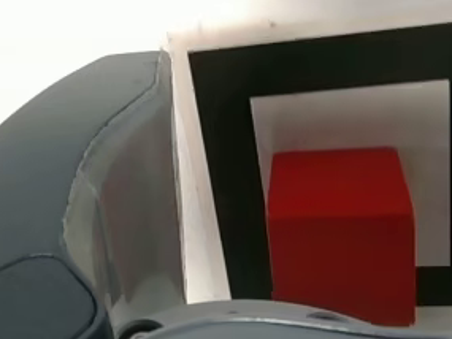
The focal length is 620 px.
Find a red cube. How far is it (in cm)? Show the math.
Pixel: (338, 205)
Endpoints: (270, 236), (413, 236)
Size in the image = 413 - 270 = 143 px
True size: about 3.8 cm
Depth = focal length * true size / size in the image = 620 * 3.8 / 143 = 16.5 cm
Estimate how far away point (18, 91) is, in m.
0.222
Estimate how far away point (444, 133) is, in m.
0.197
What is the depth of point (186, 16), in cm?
19.8
